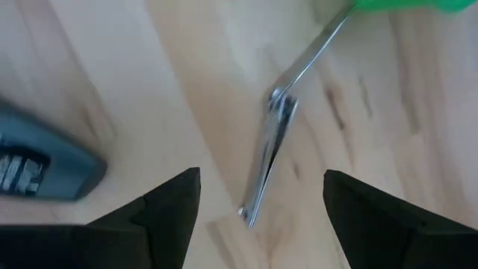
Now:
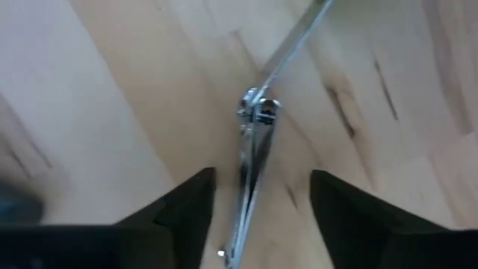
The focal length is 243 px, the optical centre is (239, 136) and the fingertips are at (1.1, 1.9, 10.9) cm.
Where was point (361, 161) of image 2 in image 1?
[347, 148]
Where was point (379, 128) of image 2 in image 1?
[359, 124]
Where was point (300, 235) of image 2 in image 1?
[302, 201]
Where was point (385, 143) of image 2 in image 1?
[363, 135]
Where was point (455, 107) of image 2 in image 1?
[409, 114]
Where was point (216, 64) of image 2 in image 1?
[251, 68]
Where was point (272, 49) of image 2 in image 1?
[290, 62]
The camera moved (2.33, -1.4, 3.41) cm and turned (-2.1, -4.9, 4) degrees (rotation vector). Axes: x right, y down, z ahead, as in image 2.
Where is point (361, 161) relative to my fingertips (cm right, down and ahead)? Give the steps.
Match in image 1: (347, 148)
Lens distortion: small
Without the rotation = (347, 148) rotated by (2.1, 4.9, -4) degrees = (373, 131)
Shift in y = 131 - 161 = -30 px
Pixels from centre = 131 - 136 = -5 px
Depth = (focal length · move down - pixels from centre · move ahead) / shift = (243 · (-1.4) - (-5) · 3.41) / (-30) = (-340.2 - (-17.05)) / (-30) = -323.15 / (-30) = 10.8 cm
Right of the camera = (x - centre x) · depth / focal length = (361 - 239) · 10.8 / 243 = 5.4 cm
Down from the camera = (y - centre y) · depth / focal length = (161 - 136) · 10.8 / 243 = 1.1 cm
From the fingertips = (right, down, depth) - fingertips = (5.4, 1.1, 10.8) - (1.1, 1.9, 10.9) = (4.3, -0.8, -0.1) cm
Between the fingers? maybe
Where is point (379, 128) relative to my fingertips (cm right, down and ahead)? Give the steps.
Match in image 1: (359, 124)
Lens distortion: small
Without the rotation = (359, 124) rotated by (2.1, 4.9, -4) degrees = (385, 105)
Shift in y = 105 - 128 = -23 px
Pixels from centre = 105 - 136 = -31 px
Depth = (focal length · move down - pixels from centre · move ahead) / shift = (243 · (-1.4) - (-31) · 3.41) / (-23) = (-340.2 - (-105.71)) / (-23) = -234.49 / (-23) = 10.2 cm
Right of the camera = (x - centre x) · depth / focal length = (379 - 239) · 10.2 / 243 = 5.9 cm
Down from the camera = (y - centre y) · depth / focal length = (128 - 136) · 10.2 / 243 = -0.3 cm
From the fingertips = (right, down, depth) - fingertips = (5.9, -0.3, 10.2) - (1.1, 1.9, 10.9) = (4.8, -2.2, -0.7) cm
Between the fingers? no
